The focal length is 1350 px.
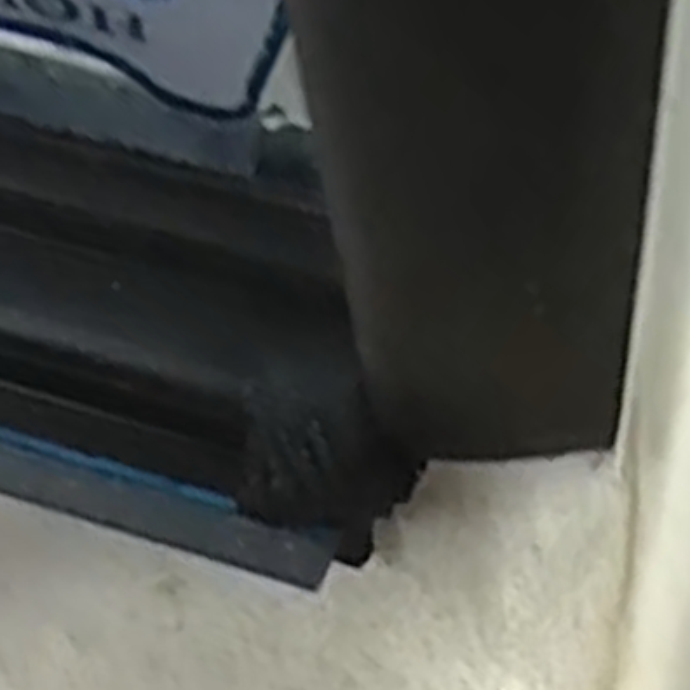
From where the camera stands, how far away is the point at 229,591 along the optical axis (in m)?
0.129

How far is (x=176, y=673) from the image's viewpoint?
0.134 metres

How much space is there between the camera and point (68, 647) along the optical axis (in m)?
0.134

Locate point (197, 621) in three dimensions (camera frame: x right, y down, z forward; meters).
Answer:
(-0.015, 0.027, 0.131)

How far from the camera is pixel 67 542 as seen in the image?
0.127m

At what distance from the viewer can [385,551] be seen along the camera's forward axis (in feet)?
0.402

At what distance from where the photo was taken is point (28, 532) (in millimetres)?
126

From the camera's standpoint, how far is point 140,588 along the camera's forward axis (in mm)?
129

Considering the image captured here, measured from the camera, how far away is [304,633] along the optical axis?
5.04 inches

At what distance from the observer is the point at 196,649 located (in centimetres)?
13.2

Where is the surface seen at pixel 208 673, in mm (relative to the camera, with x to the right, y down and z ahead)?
(-14, 33, 133)
